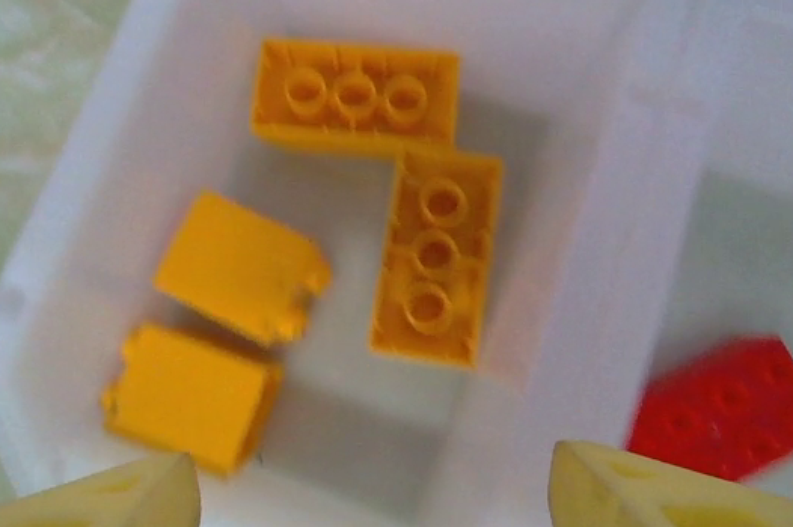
<question>In OpenGL-style texture coordinates with v = 0 at the bottom of the image, which has the greater v, the yellow brick @ [324, 97] or the orange-yellow lego @ [433, 288]?</question>
<answer>the yellow brick</answer>
<question>Trimming the image upward from its lower edge, which of the orange-yellow lego @ [433, 288] or the yellow brick @ [324, 97] is the last to be trimmed off?</question>
<answer>the yellow brick</answer>
